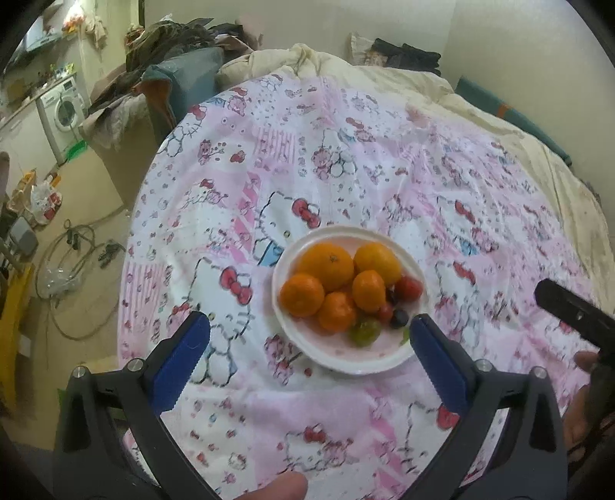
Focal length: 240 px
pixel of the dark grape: (400, 318)
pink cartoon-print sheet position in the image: (346, 162)
